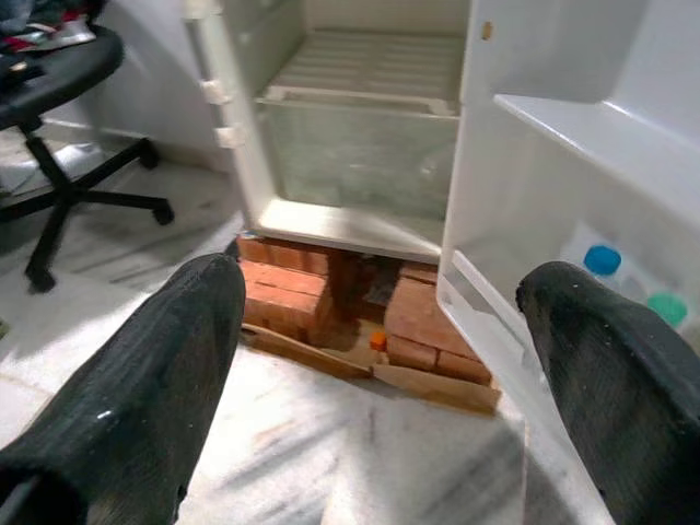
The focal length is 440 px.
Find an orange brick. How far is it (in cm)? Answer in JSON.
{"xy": [411, 354], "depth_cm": 81.0}
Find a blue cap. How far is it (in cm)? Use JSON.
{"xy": [604, 259], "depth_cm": 43.5}
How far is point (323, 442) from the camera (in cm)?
81.3
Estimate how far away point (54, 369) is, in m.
0.95
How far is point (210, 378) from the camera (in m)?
0.08
